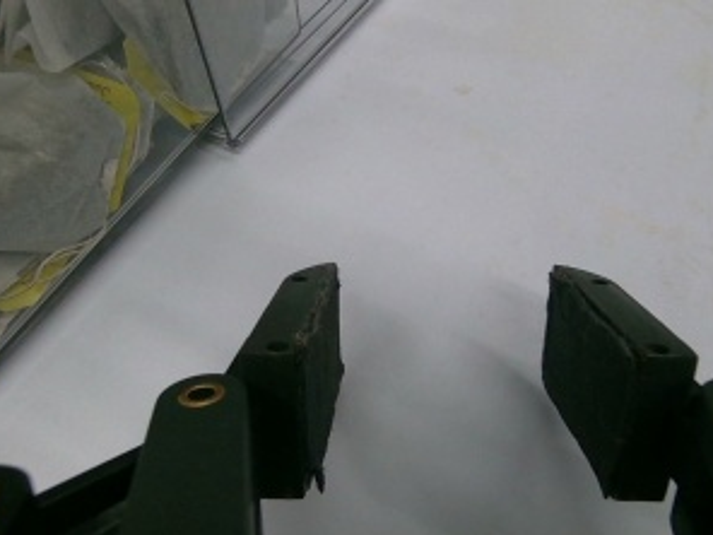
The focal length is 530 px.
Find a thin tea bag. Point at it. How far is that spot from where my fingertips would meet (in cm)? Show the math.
Where the fingertips would meet: at (442, 319), depth: about 11.2 cm
Thin tea bag: at (13, 189), depth: about 10.1 cm
Forward = object depth - fingertip depth = 10.1 - 11.2 = -1.1 cm
Right of the fingertips: about -8.5 cm
Down from the fingertips: about -2.6 cm
Straight-line distance = sqrt(forward^2 + right^2 + down^2) = sqrt((-1.1)^2 + (-8.5)^2 + (-2.6)^2) = 9.0 cm
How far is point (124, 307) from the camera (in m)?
0.121
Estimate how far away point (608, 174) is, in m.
0.148
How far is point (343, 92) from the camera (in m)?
0.164
